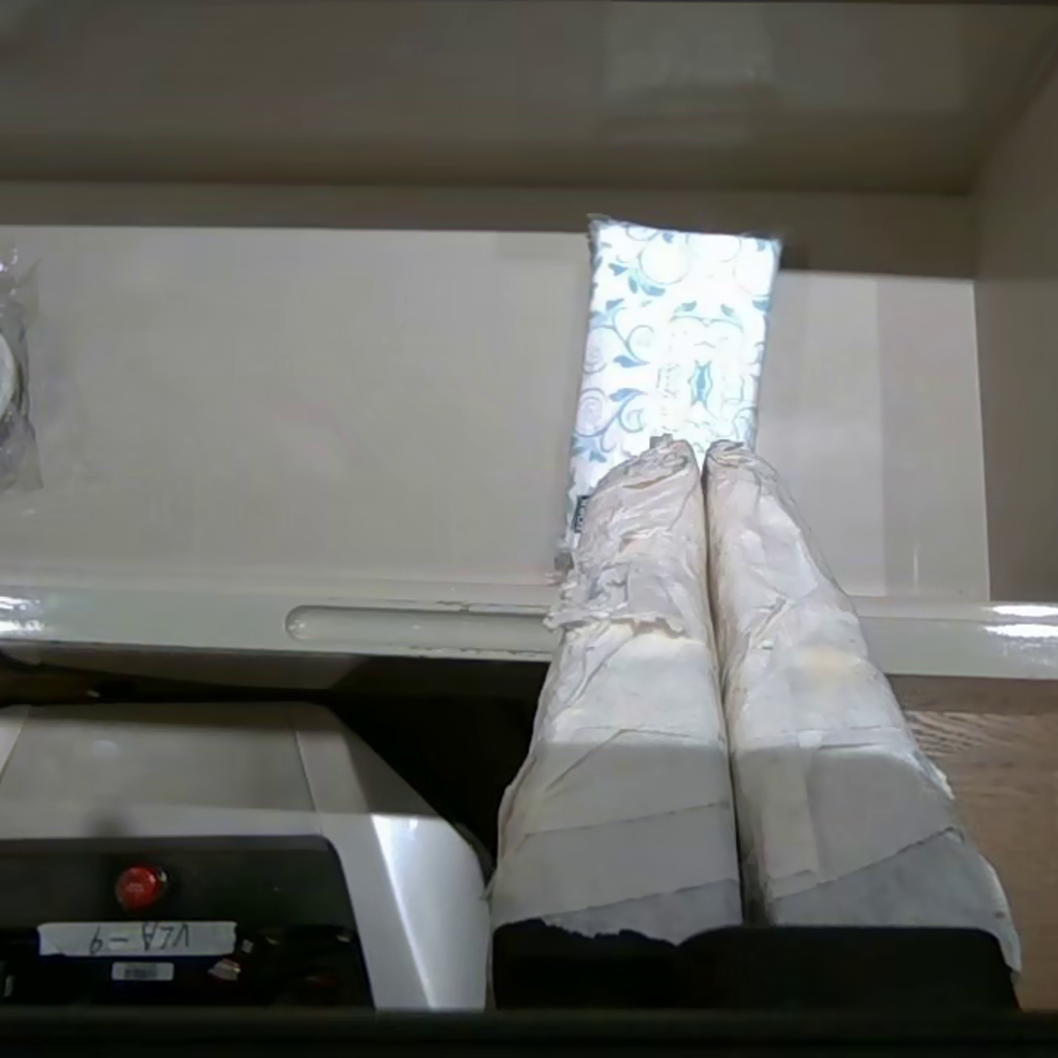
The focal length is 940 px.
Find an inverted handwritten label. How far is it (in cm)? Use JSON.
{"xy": [134, 939], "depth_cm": 61.9}
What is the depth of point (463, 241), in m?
0.573
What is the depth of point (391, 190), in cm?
58.2
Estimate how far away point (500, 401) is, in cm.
54.9
